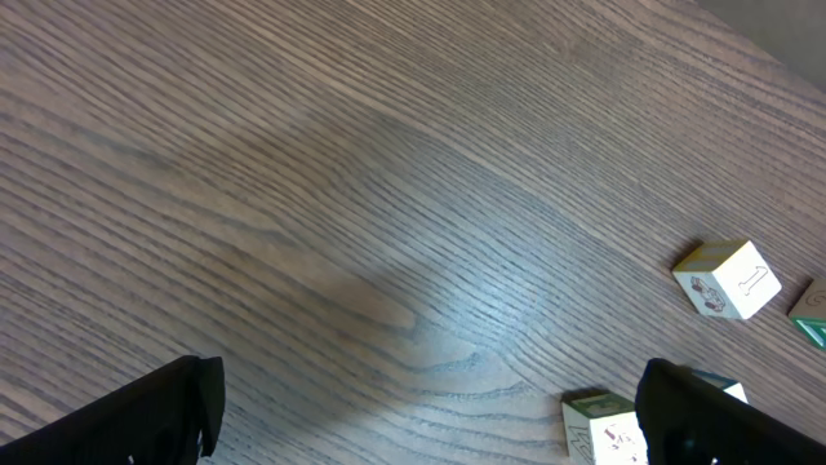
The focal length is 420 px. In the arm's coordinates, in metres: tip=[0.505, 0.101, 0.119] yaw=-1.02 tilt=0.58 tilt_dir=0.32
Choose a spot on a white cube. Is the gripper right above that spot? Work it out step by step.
White cube: pixel (724, 275)
Where the gripper would land: (376, 324)
Gap right in the picture: about 0.175 m
Gap up in the picture: about 0.027 m
Picture right, in the arm's axes = (cos(yaw), sin(yaw)) = (cos(-1.02), sin(-1.02)) = (0.523, -0.852)
Picture up, in the arm's axes = (-sin(yaw), cos(yaw)) = (0.852, 0.523)
Move = gap right * picture right + gap up * picture up = 0.175 * (0.523, -0.852) + 0.027 * (0.852, 0.523) = (0.115, -0.135) m
Goal = tip + move = (0.505, 0.101) + (0.115, -0.135) = (0.620, -0.034) m
Distance to move = sqrt(0.115^2 + (-0.135)^2) = 0.177 m
Lined up (within 0.02 m)? 0.177 >= 0.02, so no
